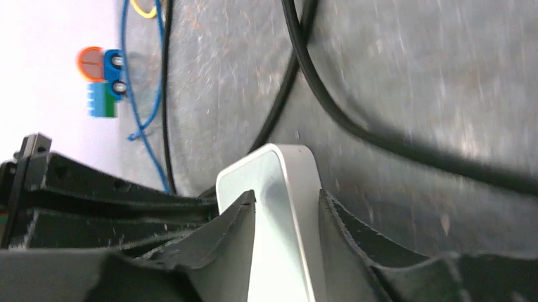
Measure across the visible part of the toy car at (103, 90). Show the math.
Physical span ~ 12.6 cm
Edge pixels: (97, 47), (108, 116)
Apparent span = sqrt((108 - 97)**2 + (116 - 47)**2) = 70 px
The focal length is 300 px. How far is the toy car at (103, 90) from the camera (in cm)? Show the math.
Depth = focal length * physical span / apparent span = 300 * 12.6 / 70 = 54.0 cm
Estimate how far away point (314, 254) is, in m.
0.140
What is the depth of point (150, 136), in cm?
44.0
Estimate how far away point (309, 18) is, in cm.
15.4
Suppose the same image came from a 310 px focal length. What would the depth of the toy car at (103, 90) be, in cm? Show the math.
Depth = focal length * physical span / apparent span = 310 * 12.6 / 70 = 55.8 cm
